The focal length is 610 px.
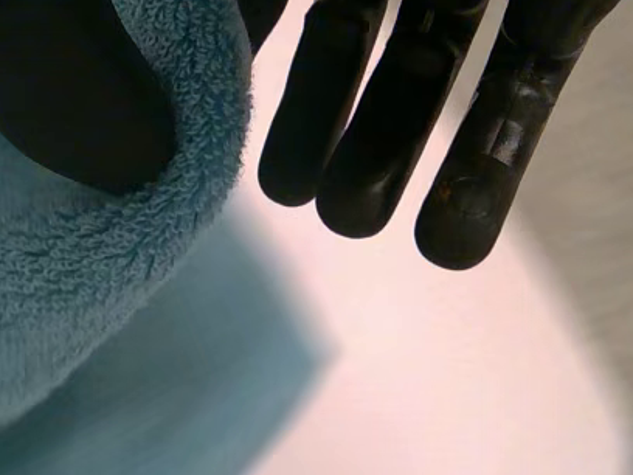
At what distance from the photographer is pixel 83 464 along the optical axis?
0.20 m

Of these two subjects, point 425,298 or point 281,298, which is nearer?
point 281,298

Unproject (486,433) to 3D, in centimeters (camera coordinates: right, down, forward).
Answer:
(10.8, 12.6, 39.7)

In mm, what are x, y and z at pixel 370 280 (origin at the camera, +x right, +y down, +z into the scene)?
(32, 26, 375)

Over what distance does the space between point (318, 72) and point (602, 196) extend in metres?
0.53

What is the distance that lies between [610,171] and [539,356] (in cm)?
19.7

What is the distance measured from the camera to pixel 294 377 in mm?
290

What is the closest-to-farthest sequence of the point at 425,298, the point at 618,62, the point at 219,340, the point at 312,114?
the point at 312,114
the point at 219,340
the point at 425,298
the point at 618,62

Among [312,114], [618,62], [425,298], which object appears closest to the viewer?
[312,114]

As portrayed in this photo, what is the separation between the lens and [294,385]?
0.29 metres

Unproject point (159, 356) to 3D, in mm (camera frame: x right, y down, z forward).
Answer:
(-64, 48, 243)

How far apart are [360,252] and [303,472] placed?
0.15 metres

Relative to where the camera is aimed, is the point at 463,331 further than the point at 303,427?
Yes

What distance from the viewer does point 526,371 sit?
47.9 centimetres

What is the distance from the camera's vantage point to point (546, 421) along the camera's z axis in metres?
0.47

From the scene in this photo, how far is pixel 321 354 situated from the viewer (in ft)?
1.02

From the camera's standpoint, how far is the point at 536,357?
0.50m

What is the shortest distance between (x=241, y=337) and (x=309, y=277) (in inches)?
2.71

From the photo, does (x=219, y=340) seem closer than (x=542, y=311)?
Yes

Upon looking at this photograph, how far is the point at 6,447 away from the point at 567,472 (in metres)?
0.41

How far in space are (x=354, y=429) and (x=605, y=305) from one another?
1.355ft

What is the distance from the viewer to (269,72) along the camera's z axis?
1.480ft

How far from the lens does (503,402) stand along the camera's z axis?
430 mm
